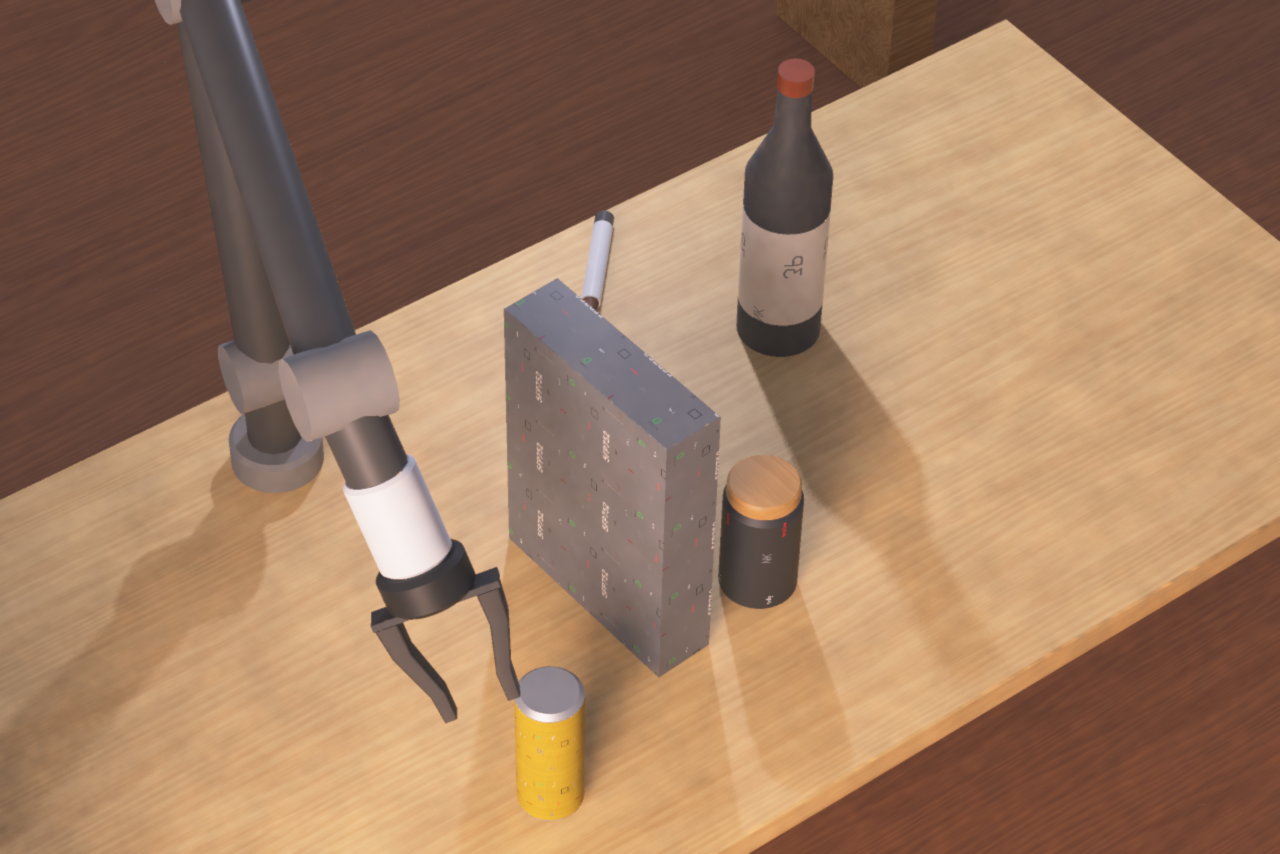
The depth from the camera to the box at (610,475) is 2.3 m.
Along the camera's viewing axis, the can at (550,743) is 2.3 m out.
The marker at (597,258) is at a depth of 2.8 m.
